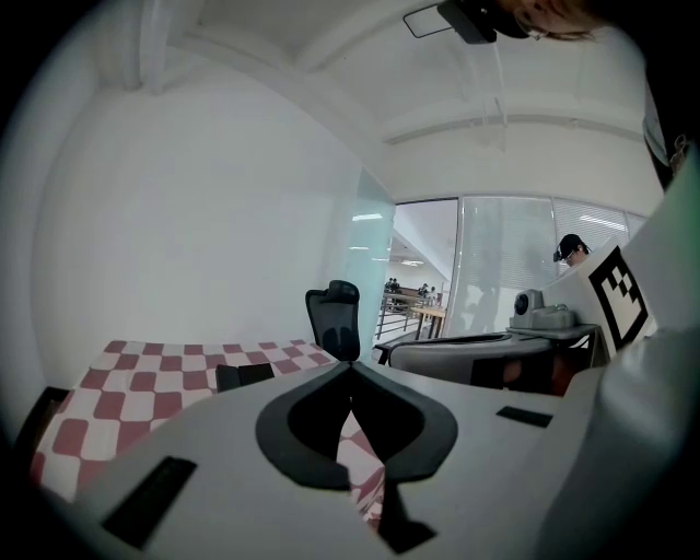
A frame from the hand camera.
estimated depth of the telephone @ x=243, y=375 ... 269 millimeters
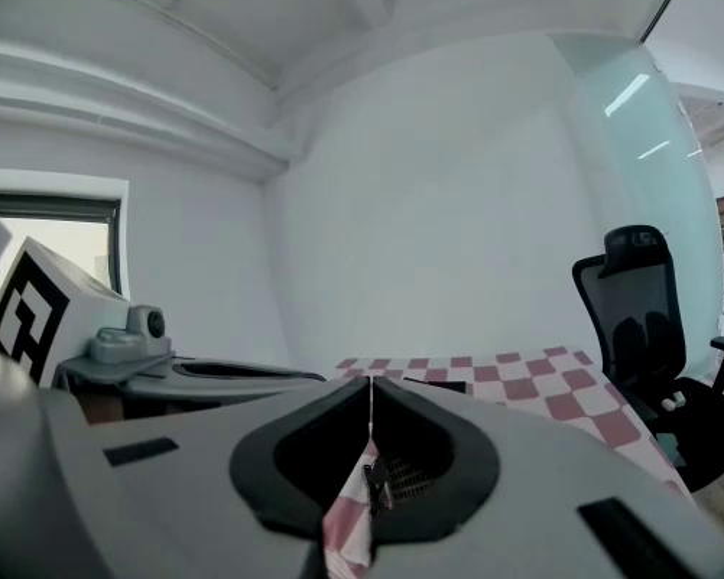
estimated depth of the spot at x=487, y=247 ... 1038 millimeters
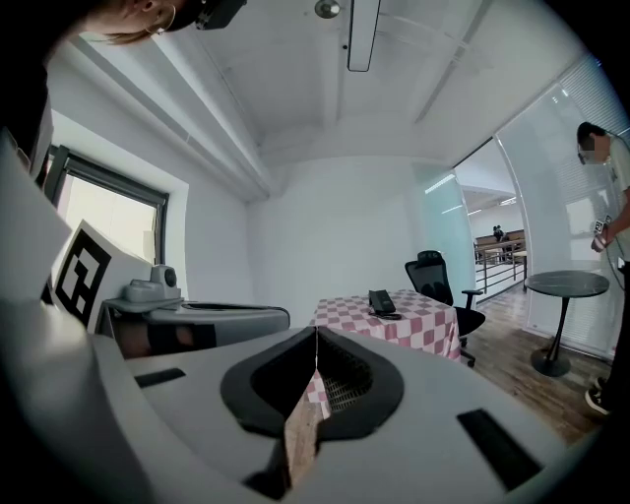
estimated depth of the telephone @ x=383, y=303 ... 792 millimeters
